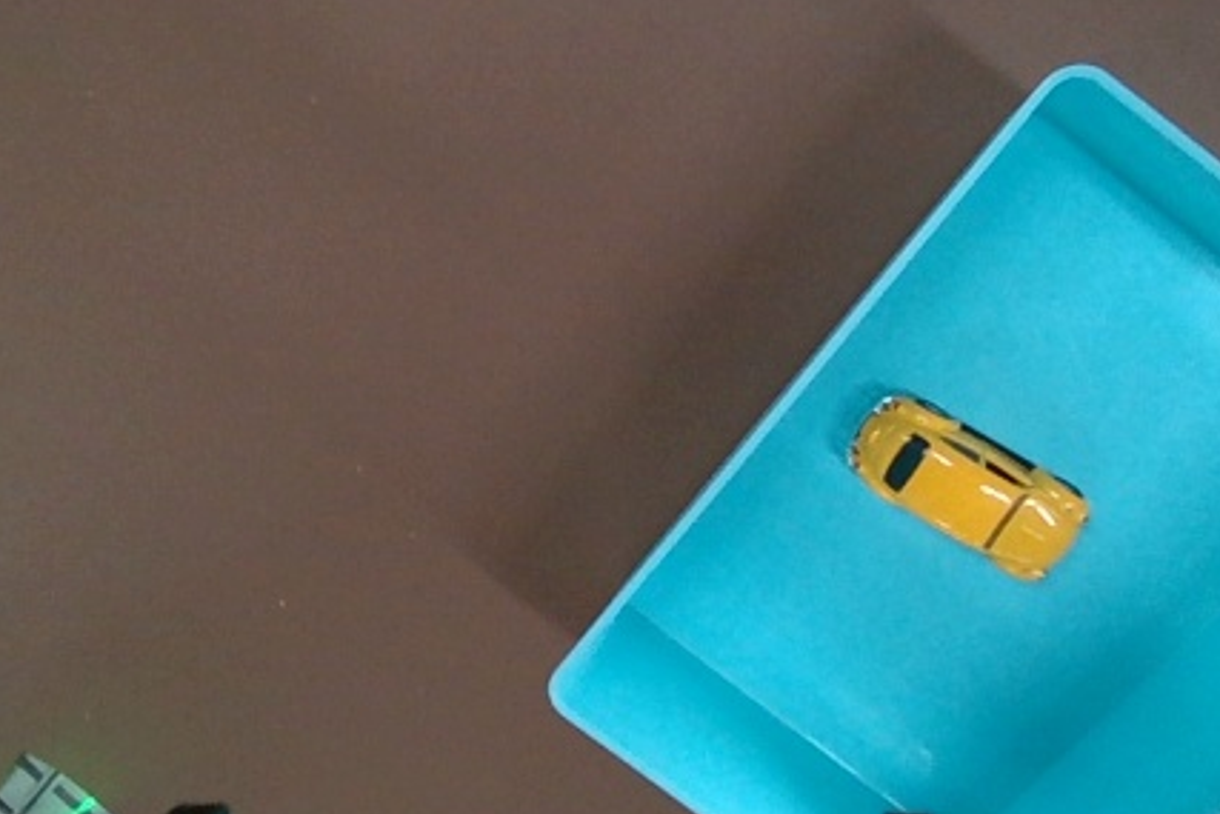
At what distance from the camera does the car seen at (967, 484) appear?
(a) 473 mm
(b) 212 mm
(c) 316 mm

a

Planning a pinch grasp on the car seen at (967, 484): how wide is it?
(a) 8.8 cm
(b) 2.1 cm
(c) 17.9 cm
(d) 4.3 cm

d

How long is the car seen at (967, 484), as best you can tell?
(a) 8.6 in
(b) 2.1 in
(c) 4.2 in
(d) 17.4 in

c

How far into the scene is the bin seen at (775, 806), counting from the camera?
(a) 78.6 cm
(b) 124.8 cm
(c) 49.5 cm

c

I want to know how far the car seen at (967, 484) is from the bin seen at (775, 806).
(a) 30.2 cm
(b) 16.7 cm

b

